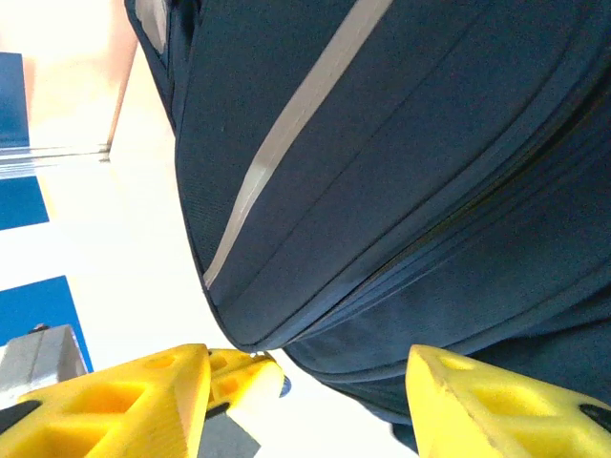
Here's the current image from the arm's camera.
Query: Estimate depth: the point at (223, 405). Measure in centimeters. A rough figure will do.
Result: 18cm.
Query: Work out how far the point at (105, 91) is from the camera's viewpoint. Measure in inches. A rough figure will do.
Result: 25in.
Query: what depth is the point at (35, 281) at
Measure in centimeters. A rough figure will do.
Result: 67cm.
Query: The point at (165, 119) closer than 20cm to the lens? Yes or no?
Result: No.
